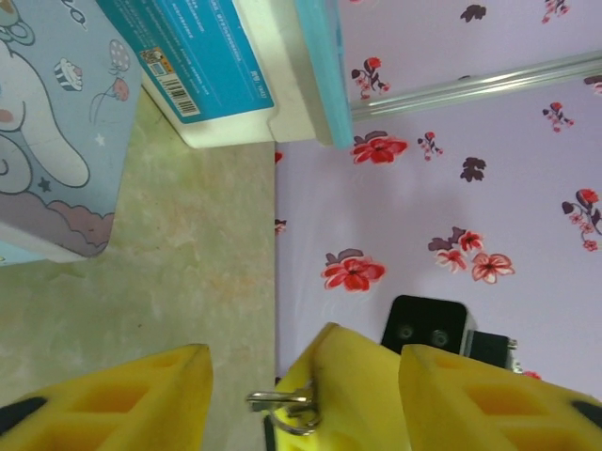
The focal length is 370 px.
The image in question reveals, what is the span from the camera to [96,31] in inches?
7.33

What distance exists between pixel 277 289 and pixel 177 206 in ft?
1.25

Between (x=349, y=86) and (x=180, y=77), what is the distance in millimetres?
522

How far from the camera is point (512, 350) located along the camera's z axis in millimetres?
181

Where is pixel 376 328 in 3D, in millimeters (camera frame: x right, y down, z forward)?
(135, 183, 656)

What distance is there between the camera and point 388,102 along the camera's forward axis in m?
0.81

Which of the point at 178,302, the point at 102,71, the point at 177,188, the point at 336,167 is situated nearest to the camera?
the point at 102,71

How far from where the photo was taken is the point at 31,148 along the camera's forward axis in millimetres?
143

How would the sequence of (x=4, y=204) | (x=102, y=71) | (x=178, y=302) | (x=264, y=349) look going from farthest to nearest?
(x=264, y=349) → (x=178, y=302) → (x=102, y=71) → (x=4, y=204)

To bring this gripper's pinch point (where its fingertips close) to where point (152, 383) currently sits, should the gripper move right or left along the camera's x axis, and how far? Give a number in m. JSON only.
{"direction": "left", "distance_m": 0.029}

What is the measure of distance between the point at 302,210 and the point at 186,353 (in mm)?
708

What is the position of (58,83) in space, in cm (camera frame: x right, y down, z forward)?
(-10.6, -6.2, 16.0)

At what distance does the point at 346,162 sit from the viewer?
807mm

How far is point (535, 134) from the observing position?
72.3cm

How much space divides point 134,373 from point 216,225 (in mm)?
400

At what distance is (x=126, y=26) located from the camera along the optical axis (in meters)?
0.29

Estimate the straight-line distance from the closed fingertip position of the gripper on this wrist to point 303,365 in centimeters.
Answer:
1.7

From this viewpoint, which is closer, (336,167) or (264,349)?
(264,349)

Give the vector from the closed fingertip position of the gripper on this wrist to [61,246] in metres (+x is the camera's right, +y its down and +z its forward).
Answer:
(-0.100, -0.021, 0.055)

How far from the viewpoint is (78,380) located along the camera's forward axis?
7.1 cm

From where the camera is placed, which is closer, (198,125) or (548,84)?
(198,125)

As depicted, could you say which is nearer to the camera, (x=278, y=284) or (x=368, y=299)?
(x=368, y=299)

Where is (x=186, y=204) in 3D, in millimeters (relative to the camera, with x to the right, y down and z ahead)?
(-124, -23, 400)

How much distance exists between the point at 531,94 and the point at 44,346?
0.90 metres

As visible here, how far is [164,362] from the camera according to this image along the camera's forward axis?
0.08m

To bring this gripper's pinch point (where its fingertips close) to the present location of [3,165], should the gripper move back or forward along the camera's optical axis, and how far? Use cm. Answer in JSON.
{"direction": "forward", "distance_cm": 3.6}

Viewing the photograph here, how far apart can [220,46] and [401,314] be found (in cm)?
25.2
